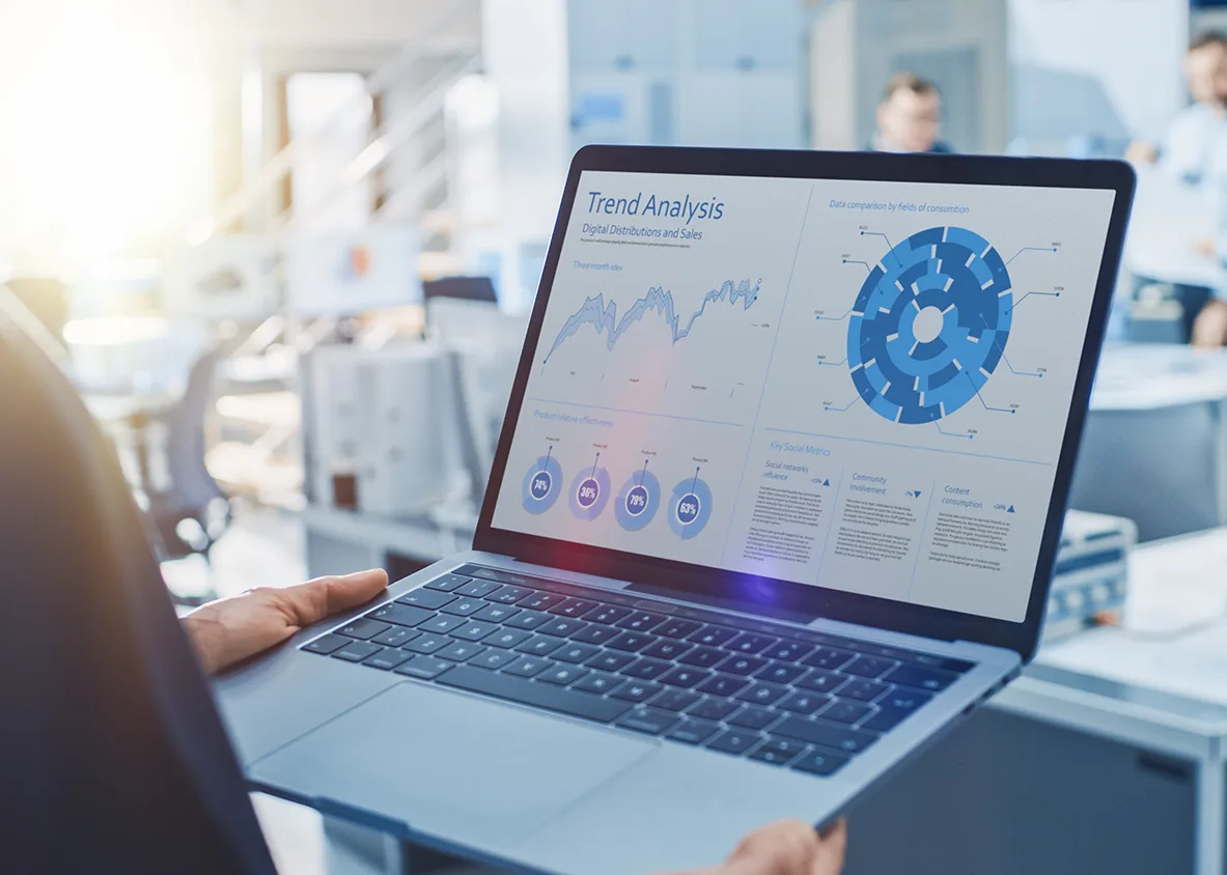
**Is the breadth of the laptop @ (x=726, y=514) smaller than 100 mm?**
No.

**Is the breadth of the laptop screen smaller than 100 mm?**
No.

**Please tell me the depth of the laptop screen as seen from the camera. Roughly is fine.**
About 929 mm.

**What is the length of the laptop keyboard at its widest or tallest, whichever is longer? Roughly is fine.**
About 260 mm.

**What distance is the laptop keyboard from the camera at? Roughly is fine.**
About 859 mm.

